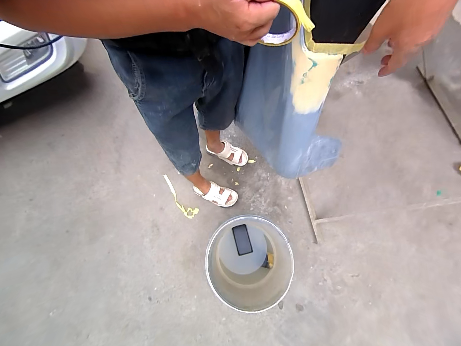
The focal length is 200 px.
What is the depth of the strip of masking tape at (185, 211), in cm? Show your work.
Edges: (163, 176), (197, 213)
Real size ≈ 28.3 cm
Size in pixels = √((197 - 163)² + (213 - 176)²) = 50 px
Distance from the camera = focal length × real size / size in pixels = 200 × 28.3 / 50 = 113.2 cm
